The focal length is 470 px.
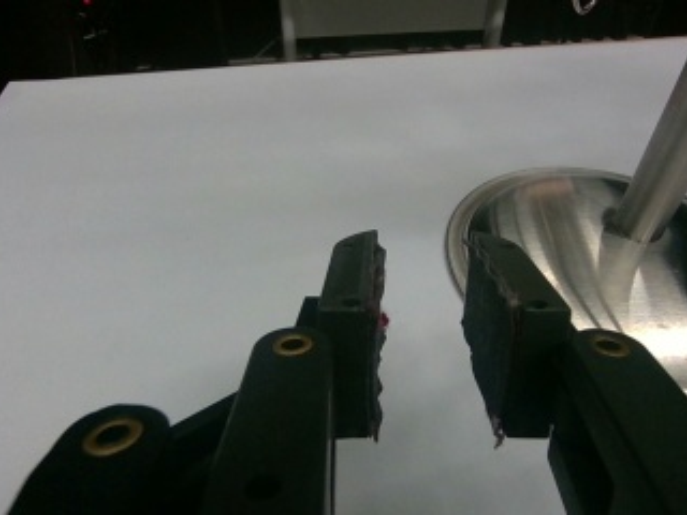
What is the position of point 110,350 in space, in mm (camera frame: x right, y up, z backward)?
(-79, -32, -166)

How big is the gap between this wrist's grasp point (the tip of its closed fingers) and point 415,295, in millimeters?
74

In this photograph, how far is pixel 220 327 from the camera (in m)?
0.173

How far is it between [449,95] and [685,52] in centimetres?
25.8

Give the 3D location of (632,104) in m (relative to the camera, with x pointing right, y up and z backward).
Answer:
(0.207, 0.110, -0.317)

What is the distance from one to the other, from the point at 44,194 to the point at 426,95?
0.235 metres

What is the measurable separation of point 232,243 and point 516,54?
0.311 metres

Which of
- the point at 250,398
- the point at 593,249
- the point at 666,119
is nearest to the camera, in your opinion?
the point at 250,398

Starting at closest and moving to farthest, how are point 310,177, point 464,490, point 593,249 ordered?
point 464,490, point 593,249, point 310,177

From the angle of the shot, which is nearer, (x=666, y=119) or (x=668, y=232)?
(x=666, y=119)

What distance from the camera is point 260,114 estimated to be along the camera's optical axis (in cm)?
29.9

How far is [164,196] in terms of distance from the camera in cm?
23.4

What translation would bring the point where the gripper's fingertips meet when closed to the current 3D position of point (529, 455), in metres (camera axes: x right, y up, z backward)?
(0.036, -0.057, -0.023)

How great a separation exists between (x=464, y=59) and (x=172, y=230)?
28.2 centimetres

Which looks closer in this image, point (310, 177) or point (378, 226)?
point (378, 226)

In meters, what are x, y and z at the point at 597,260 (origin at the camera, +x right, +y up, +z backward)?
(0.107, -0.001, -0.187)

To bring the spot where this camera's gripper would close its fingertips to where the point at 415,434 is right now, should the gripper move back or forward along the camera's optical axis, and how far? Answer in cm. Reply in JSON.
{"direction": "forward", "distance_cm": 2.9}

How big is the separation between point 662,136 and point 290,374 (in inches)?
6.14

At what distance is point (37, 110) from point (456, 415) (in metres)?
0.310

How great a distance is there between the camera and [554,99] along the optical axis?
1.049 feet

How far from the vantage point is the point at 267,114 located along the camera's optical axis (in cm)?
29.9

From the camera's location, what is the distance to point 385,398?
5.90 inches

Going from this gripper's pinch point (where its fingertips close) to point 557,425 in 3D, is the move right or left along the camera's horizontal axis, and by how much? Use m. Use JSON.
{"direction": "right", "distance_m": 0.017}

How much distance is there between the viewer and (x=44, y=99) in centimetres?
31.4

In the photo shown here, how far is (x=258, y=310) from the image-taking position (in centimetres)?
17.9

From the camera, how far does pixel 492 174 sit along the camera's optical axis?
249 mm

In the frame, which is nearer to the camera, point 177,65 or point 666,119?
point 666,119
